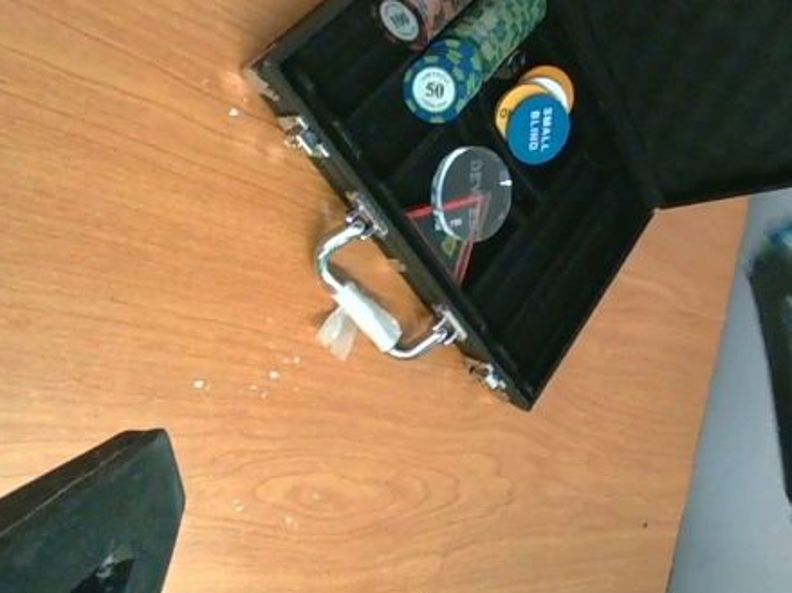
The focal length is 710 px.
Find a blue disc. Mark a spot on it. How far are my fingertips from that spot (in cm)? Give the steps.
Where the fingertips would meet: at (502, 474), depth ~ 9.5 cm
Blue disc: at (542, 125), depth ~ 49.0 cm
Ahead = object depth - fingertip depth = 49.0 - 9.5 = 39.5 cm
Right of the fingertips ~ 3.1 cm
Down from the fingertips ~ -10.0 cm
Distance = sqrt(ahead**2 + right**2 + down**2) = sqrt(39.5**2 + 3.1**2 + (-10.0)**2) = 40.9 cm
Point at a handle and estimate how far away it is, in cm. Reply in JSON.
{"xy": [377, 323], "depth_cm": 41.8}
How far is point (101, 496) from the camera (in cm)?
7.7
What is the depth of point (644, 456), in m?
0.67
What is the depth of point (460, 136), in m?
0.45
